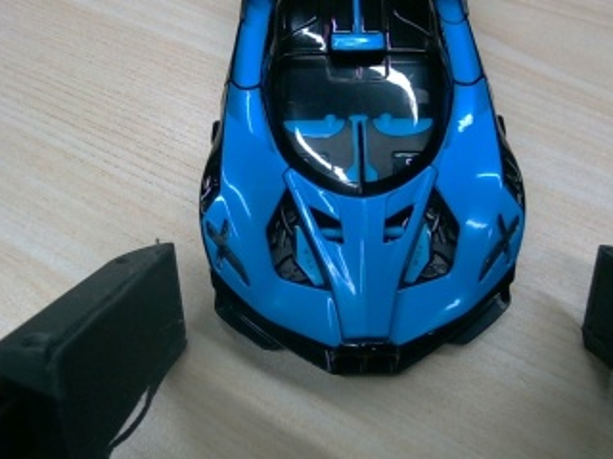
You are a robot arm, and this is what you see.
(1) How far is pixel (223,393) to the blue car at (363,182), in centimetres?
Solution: Around 5.5 cm
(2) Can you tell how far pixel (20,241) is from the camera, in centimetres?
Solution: Around 11.5 cm
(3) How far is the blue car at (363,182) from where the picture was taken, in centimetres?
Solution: Around 8.7 cm
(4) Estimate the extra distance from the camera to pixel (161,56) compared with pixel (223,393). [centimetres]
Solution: Around 5.2 cm
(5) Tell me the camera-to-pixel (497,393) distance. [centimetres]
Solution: Around 8.7 cm
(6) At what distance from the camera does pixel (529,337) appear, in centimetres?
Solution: Around 9.2 cm
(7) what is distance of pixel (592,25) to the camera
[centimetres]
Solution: Around 13.7 cm
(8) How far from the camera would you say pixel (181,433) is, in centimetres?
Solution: Around 9.0 cm
